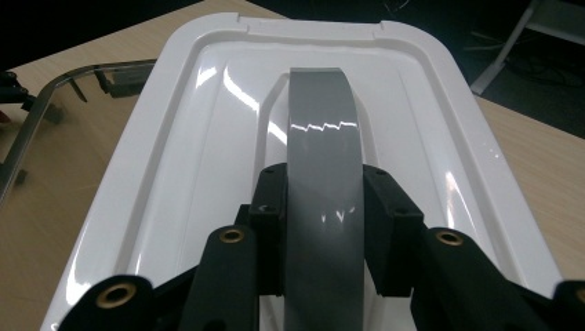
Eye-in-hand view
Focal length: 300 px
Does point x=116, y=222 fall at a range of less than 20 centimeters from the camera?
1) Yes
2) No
1
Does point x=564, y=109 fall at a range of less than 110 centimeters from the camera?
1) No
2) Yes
1
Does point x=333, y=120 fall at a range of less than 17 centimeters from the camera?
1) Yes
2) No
1
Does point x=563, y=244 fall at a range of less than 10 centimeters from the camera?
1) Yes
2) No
2
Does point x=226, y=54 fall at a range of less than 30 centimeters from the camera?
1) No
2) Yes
2
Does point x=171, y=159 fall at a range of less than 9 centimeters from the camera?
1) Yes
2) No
2
